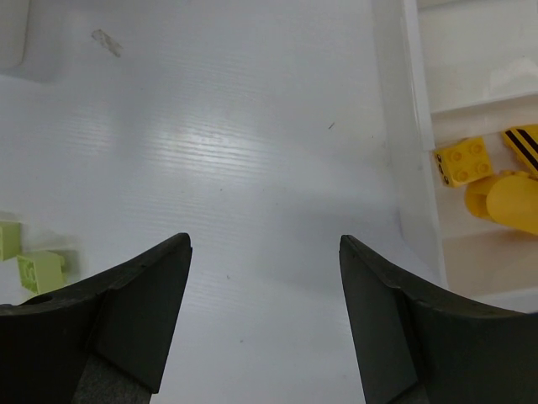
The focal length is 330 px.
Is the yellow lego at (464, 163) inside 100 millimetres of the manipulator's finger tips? Nope.
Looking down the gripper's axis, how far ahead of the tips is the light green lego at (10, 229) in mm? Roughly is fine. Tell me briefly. The light green lego at (10, 229): 85 millimetres.
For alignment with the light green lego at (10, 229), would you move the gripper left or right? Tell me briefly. Left, no doubt.
